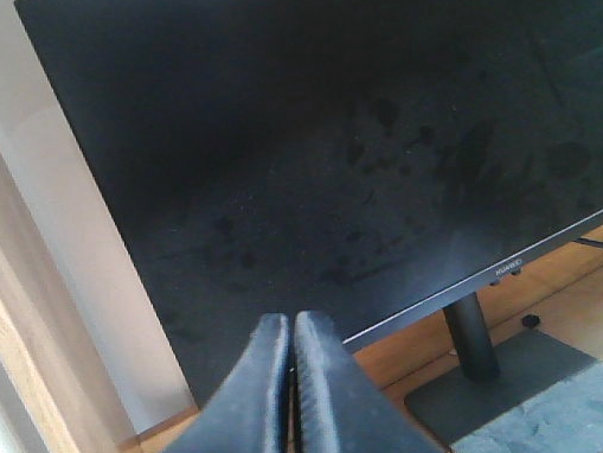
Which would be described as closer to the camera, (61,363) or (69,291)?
(61,363)

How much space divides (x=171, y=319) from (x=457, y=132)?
254 mm

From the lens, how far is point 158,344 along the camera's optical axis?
0.609 meters

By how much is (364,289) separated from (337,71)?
163mm

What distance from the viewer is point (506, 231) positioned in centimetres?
47.9

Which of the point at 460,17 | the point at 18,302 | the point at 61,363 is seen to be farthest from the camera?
the point at 460,17

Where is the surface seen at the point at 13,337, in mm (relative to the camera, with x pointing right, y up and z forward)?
(-157, -60, 321)

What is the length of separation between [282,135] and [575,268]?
1.620ft

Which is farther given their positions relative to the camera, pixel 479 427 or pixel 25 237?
pixel 479 427

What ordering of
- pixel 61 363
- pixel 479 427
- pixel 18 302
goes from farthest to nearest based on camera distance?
pixel 479 427 > pixel 61 363 > pixel 18 302

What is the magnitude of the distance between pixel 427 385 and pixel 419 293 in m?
0.214

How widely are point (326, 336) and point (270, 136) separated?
314 mm

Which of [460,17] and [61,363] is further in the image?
[460,17]

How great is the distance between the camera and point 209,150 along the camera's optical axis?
39.6 centimetres

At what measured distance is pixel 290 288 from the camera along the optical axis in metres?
0.429

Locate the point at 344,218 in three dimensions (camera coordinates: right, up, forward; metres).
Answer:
(0.031, 0.005, 0.434)

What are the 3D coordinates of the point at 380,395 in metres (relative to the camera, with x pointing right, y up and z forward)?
(0.011, -0.025, 0.087)

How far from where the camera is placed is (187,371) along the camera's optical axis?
1.359 feet

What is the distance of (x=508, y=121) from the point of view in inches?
18.29

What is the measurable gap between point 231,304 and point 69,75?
7.29 inches

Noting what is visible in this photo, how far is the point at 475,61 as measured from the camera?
1.470 ft

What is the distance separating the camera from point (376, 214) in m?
0.442

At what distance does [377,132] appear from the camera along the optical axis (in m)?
0.432
